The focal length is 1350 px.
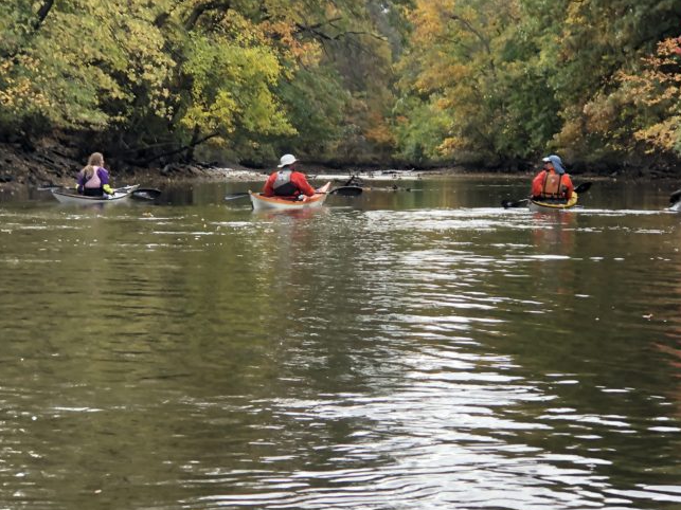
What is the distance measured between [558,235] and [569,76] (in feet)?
125

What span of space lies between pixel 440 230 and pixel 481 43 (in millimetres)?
52350

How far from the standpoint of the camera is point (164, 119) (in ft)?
181

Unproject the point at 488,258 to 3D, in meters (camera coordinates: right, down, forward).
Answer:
(2.08, 0.05, 19.02)

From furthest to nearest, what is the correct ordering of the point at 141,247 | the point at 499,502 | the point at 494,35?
the point at 494,35 > the point at 141,247 > the point at 499,502

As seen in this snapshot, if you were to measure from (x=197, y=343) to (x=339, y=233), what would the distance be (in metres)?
13.6

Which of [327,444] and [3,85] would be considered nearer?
[327,444]

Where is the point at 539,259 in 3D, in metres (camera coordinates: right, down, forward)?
(2.73, 0.07, 18.59)

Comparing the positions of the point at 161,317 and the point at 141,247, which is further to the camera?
the point at 141,247

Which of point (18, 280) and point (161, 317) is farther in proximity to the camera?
point (18, 280)

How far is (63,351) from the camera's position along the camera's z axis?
9925 mm

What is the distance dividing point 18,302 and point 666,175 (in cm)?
4937

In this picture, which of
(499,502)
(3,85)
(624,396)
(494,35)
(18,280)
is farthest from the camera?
(494,35)

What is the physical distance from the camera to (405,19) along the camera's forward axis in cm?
5874

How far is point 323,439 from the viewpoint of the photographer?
274 inches

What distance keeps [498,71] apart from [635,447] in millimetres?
66475

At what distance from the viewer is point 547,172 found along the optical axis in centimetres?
3210

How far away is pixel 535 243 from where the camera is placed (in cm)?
2159

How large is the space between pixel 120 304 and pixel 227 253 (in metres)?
6.41

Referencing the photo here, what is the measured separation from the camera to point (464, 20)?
249ft

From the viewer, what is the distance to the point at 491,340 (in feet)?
35.4

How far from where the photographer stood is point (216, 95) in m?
53.6

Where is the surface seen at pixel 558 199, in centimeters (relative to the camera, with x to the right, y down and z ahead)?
(508, -129, 3158)
